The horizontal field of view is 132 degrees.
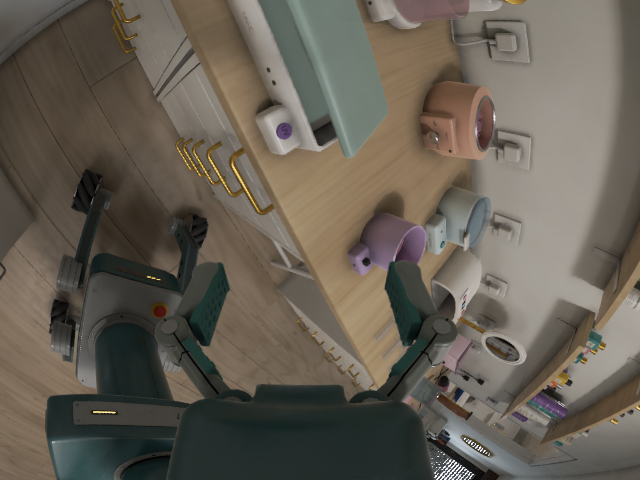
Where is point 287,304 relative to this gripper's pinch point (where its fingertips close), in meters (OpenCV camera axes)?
(-0.175, 0.343, 1.393)

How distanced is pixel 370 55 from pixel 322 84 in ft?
0.34

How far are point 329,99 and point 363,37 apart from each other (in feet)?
0.36

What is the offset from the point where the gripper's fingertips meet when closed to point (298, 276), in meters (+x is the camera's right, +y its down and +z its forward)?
(-0.104, 0.172, 1.299)

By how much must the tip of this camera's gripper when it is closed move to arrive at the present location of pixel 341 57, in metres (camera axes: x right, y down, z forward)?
(0.025, -0.177, 0.091)

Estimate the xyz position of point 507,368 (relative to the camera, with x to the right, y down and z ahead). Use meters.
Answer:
(0.929, 0.637, 1.059)

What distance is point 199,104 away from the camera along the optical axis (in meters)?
0.44

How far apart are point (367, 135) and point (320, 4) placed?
13.7cm

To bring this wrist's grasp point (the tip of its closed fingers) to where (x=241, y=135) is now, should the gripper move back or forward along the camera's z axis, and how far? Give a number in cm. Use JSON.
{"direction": "forward", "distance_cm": 16.4}

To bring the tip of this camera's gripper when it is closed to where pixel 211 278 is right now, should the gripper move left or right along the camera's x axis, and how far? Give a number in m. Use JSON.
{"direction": "left", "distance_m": 0.037}

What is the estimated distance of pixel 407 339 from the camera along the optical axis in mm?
92

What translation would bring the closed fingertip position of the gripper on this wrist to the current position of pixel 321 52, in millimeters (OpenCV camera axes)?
(7, -164, 68)

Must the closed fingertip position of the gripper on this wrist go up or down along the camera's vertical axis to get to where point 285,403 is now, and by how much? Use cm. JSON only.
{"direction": "down", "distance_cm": 2.2}

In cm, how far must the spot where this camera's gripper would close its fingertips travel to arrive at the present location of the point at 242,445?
8.0

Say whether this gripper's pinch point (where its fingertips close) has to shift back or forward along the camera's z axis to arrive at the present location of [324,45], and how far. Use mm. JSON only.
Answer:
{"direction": "forward", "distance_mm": 69}

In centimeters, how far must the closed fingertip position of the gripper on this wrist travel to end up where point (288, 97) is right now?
20.4

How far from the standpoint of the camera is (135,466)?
0.791ft

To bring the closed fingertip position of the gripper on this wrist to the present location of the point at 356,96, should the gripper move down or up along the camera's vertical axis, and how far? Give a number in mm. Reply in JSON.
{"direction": "up", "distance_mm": 151}

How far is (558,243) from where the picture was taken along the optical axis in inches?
21.30

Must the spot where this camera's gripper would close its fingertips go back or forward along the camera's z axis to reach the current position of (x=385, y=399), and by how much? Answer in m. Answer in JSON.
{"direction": "back", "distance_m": 0.055}
